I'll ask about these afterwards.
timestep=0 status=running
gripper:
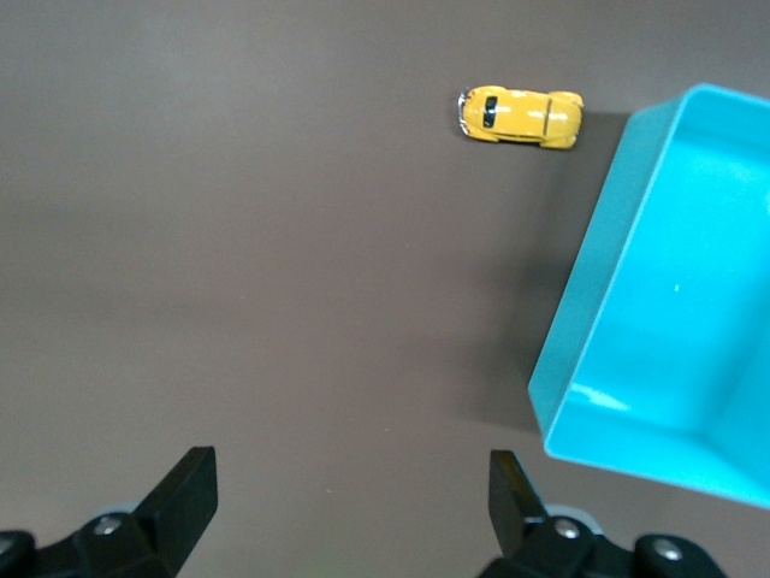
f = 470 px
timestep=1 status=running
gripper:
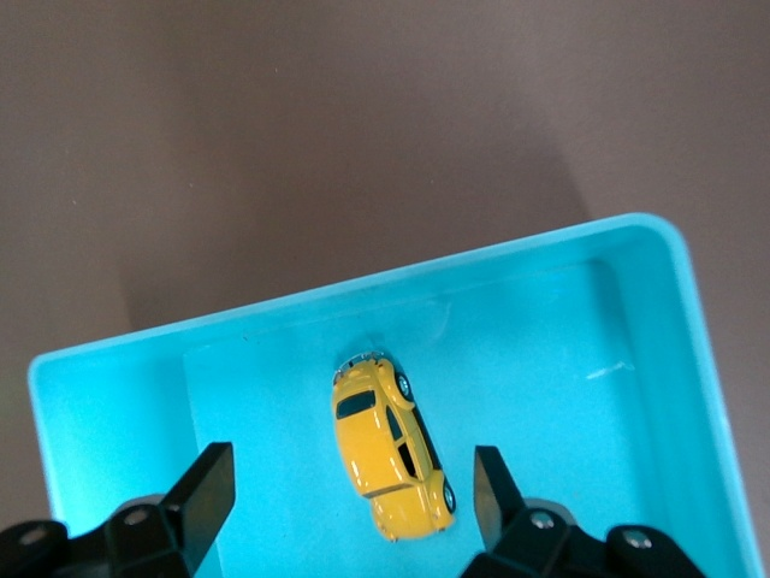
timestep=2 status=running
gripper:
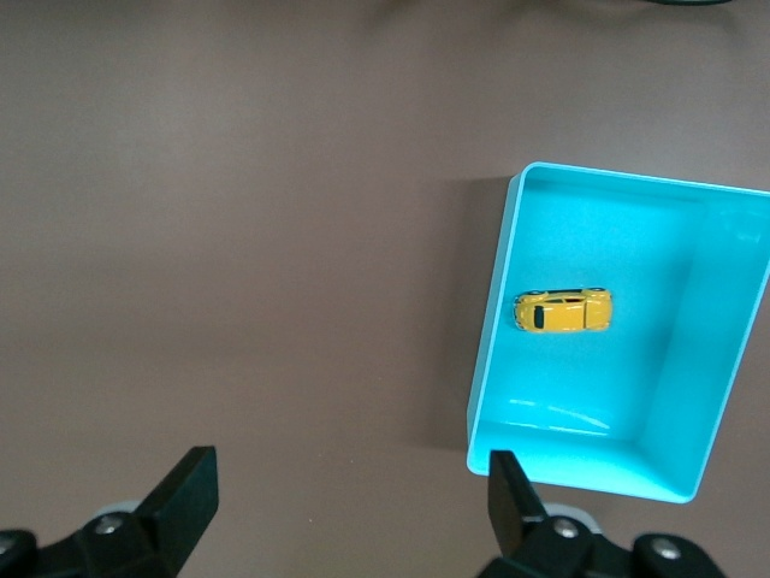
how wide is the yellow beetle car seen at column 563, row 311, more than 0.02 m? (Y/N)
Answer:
Y
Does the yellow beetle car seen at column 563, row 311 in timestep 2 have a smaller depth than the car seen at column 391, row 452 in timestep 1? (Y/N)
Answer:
N
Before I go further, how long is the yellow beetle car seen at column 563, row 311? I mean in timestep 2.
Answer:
0.105 m
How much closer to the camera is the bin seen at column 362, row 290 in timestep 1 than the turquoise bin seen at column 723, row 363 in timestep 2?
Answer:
0.226 m
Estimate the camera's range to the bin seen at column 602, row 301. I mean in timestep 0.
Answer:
0.362 m
